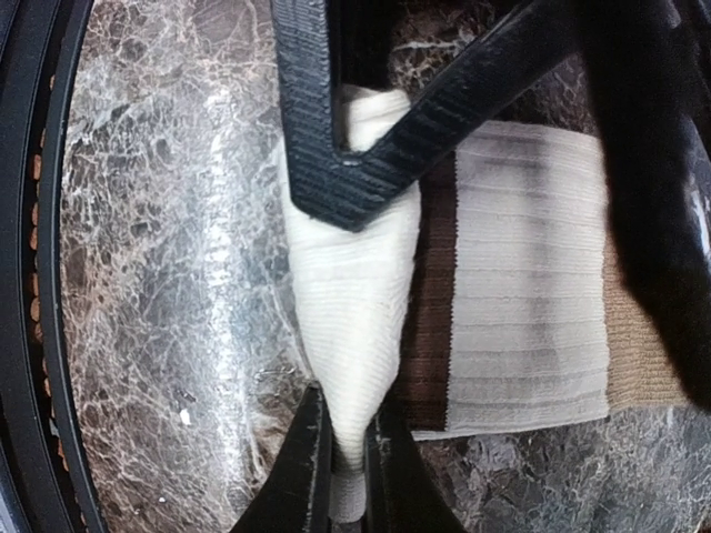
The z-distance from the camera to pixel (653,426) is 9.7cm.
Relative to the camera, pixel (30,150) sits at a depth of 9.6cm.
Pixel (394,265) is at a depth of 7.4cm.
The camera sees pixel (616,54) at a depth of 9.5cm.
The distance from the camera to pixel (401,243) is 7.4cm.
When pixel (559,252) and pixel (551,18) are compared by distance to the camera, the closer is pixel (551,18).
